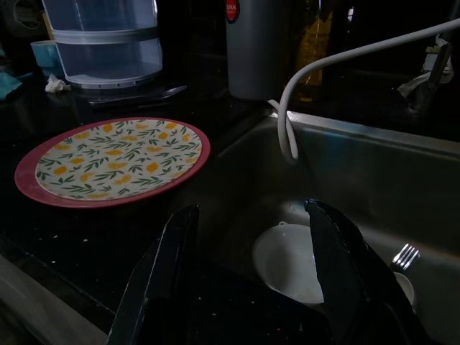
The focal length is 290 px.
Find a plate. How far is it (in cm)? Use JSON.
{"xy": [115, 159], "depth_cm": 34.1}
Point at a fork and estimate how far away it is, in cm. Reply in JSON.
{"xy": [405, 256], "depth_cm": 47.0}
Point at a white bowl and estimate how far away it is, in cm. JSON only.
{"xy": [291, 261], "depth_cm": 48.0}
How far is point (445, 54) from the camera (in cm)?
38.8
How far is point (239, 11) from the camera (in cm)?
47.3
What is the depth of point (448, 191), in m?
0.43
